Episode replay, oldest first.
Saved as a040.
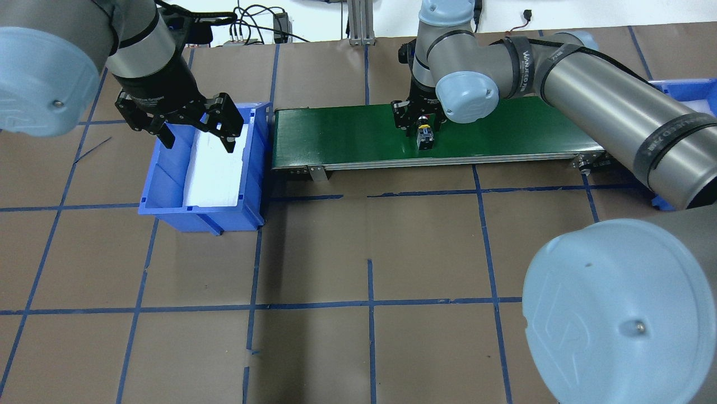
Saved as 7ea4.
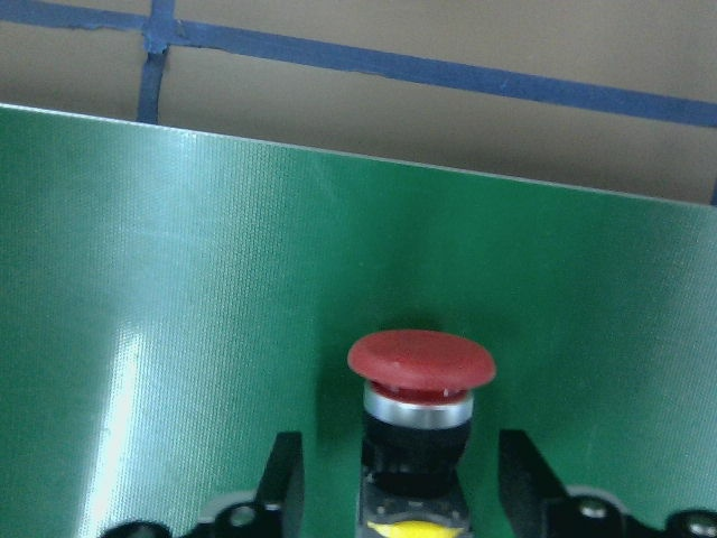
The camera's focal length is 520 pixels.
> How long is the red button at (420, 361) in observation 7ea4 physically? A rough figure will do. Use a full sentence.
In the real world, the longest dimension of the red button at (420, 361) in observation 7ea4 is about 4cm.
